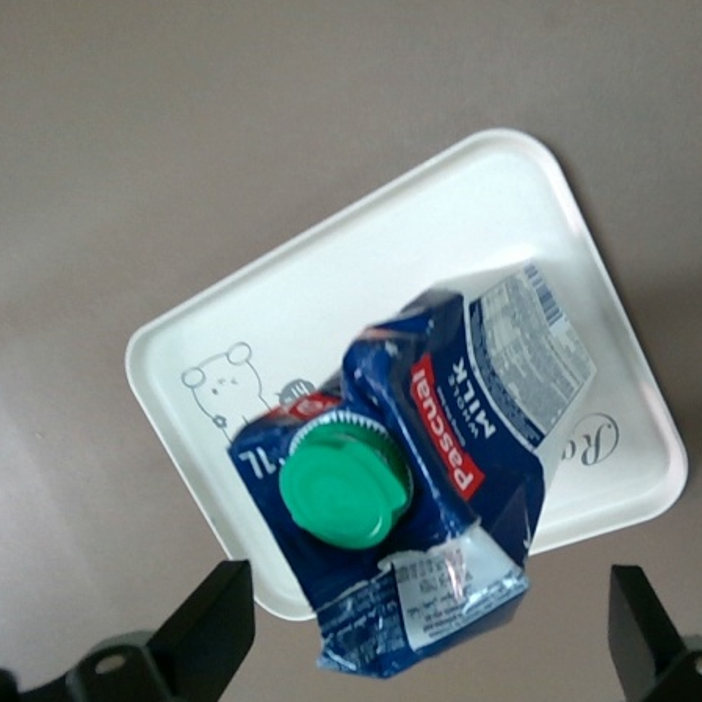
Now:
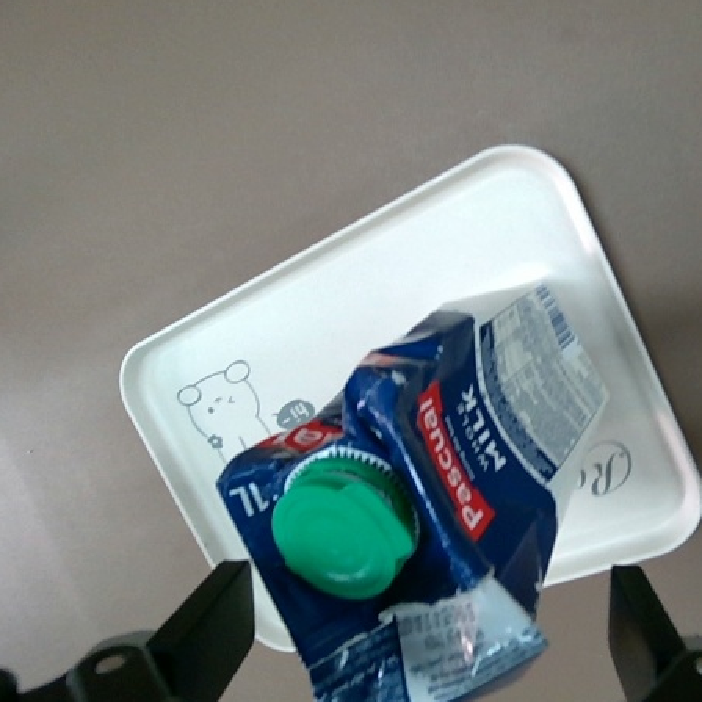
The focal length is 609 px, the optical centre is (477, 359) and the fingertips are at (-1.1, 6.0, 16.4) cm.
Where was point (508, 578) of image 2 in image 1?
[497, 532]
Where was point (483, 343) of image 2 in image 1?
[472, 319]
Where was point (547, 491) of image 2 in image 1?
[535, 456]
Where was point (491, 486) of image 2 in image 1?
[481, 452]
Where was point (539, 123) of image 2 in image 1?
[526, 107]
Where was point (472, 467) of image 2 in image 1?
[463, 434]
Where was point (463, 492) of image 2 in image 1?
[454, 457]
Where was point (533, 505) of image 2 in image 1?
[521, 469]
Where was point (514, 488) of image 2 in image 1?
[503, 453]
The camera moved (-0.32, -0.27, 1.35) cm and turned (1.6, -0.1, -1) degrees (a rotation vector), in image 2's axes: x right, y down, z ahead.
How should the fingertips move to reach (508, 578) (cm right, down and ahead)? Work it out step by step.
In image 1: (497, 532)
Lens distortion: small
With the camera's turn undone = (497, 532) rotated by (-1.6, 0.1, 1) degrees = (495, 551)
Shift in y = 551 - 578 = -27 px
Pixels from centre = 551 - 359 = 192 px
Depth = (focal length * move down - pixels from centre * move ahead) / shift = (609 * (-0.27) - 192 * 1.35) / (-27) = (-164.43 - 259.2) / (-27) = -423.63 / (-27) = 15.7 cm
Right of the camera = (x - centre x) * depth / focal length = (508 - 477) * 15.7 / 609 = 0.8 cm
Down from the camera = (y - centre y) * depth / focal length = (578 - 359) * 15.7 / 609 = 5.6 cm
Offset = (right, down, depth) - fingertips = (0.8, 5.6, 15.7) - (-1.1, 6.0, 16.4) = (1.9, -0.4, -0.7) cm
Is that point where the fingertips would close? yes
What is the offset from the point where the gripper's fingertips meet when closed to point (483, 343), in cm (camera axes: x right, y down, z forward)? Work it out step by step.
In image 1: (472, 319)
Lens distortion: small
With the camera's turn undone = (472, 319) rotated by (-1.6, 0.1, 1) degrees = (474, 336)
Shift in x = 474 - 483 = -9 px, too small to triangulate
Depth: about 20.9 cm
Right of the camera = (x - centre x) * depth / focal length = (483 - 477) * 20.9 / 609 = 0.2 cm
Down from the camera = (y - centre y) * depth / focal length = (343 - 359) * 20.9 / 609 = -0.5 cm
Offset = (right, down, depth) - fingertips = (0.2, -0.5, 20.9) - (-1.1, 6.0, 16.4) = (1.3, -6.5, 4.5) cm
Is that point where the fingertips would close? no
